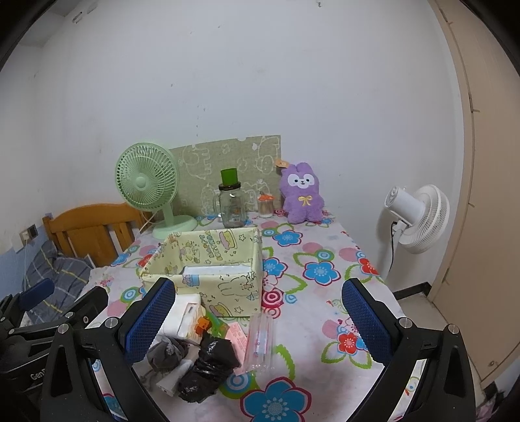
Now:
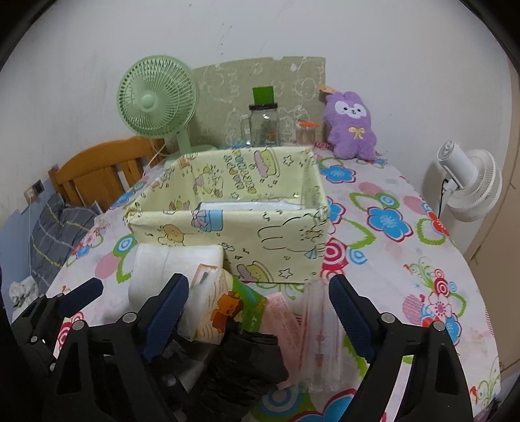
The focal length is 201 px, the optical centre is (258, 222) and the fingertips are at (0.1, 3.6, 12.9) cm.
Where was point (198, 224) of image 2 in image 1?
[186, 282]
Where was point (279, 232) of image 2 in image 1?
[229, 285]
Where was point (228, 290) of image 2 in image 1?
[203, 315]
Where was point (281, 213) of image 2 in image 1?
[229, 275]
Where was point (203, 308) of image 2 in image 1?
[190, 324]
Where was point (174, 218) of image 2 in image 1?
[172, 278]
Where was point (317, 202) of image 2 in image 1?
[252, 267]
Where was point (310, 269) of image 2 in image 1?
[253, 306]
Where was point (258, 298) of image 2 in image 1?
[221, 322]
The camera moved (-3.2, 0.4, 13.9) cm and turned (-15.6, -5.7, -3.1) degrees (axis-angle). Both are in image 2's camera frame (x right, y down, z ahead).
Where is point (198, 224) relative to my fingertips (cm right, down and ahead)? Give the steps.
In image 1: (186, 282)
Lens distortion: too large to triangulate
Estimated depth ~ 15.9 cm
Right of the camera ~ -4.9 cm
Down from the camera ~ 0.2 cm
From the fingertips = (right, down, depth) - fingertips = (-4.9, 0.2, 15.9) - (0.1, 3.6, 12.9) = (-5.0, -3.4, 3.0) cm
Is that point where the fingertips would close? no
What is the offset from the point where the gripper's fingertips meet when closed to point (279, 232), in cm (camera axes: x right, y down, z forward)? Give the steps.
In image 1: (229, 285)
Lens distortion: small
With the camera's turn undone = (229, 285) rotated by (15.6, 5.7, 3.1) degrees = (248, 227)
Shift in x = 248 - 279 = -31 px
Pixels from centre = 248 - 258 = -10 px
Depth = (focal length * move right - pixels from centre * move ahead) / shift = (201 * (-3.2) - (-10) * 13.9) / (-31) = (-643.2 - (-139)) / (-31) = -504.2 / (-31) = 16.3 cm
Right of the camera = (x - centre x) * depth / focal length = (279 - 258) * 16.3 / 201 = 1.7 cm
Down from the camera = (y - centre y) * depth / focal length = (232 - 222) * 16.3 / 201 = 0.8 cm
From the fingertips = (right, down, depth) - fingertips = (1.7, 0.8, 16.3) - (0.1, 3.6, 12.9) = (1.6, -2.8, 3.4) cm
Is that point where the fingertips would close? no
